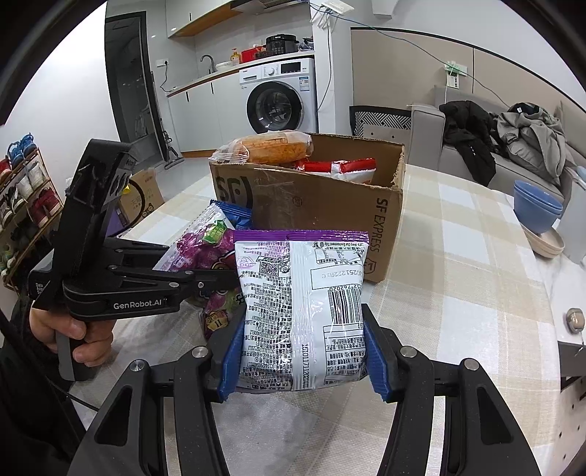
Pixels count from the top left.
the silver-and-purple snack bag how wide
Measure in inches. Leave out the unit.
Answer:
2.2
